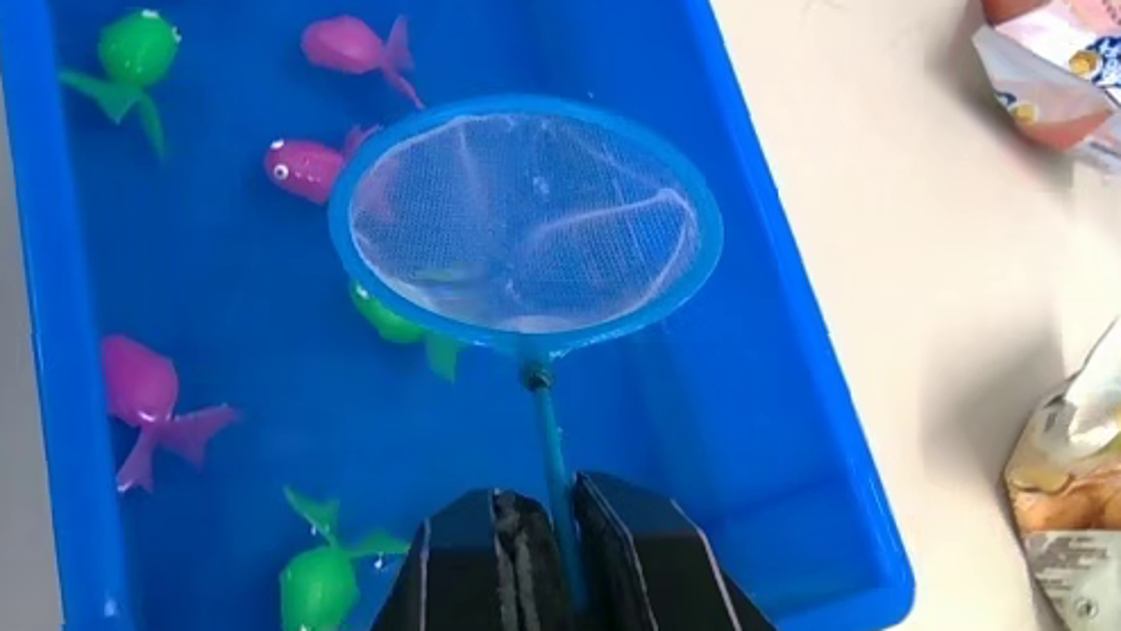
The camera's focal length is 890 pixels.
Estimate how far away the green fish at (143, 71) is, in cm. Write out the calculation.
True size ≈ 2.9 cm
Edges: (110, 116), (176, 29)
Apparent size = √((176 - 110)² + (116 - 29)²) = 109 px
Distance from the camera = focal length × true size / apparent size = 890 × 2.9 / 109 = 23.7 cm
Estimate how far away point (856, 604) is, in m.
0.219
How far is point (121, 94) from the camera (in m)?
0.231
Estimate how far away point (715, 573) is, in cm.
7.1
